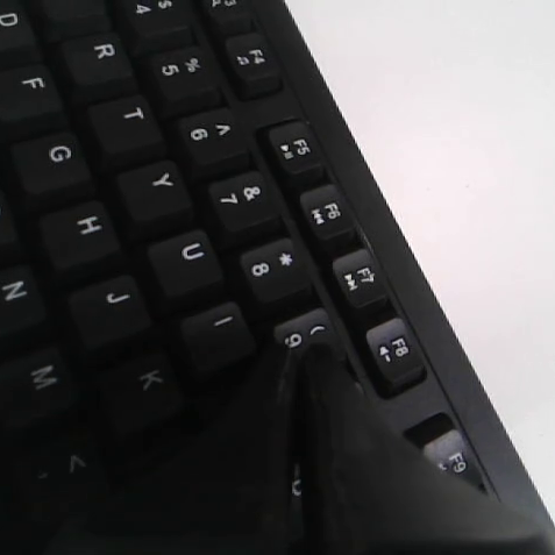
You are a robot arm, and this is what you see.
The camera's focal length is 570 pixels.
Tell me how far the end effector's fingertips are from the keyboard @ <154, 204>.
A: 59 mm B: 119 mm
=> A: 59 mm
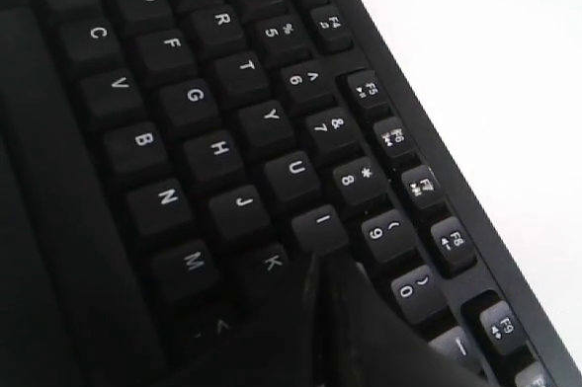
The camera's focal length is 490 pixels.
Tell me how far the end effector's fingertips are from the keyboard @ <213, 120>.
A: 28 mm B: 43 mm C: 66 mm
=> C: 66 mm
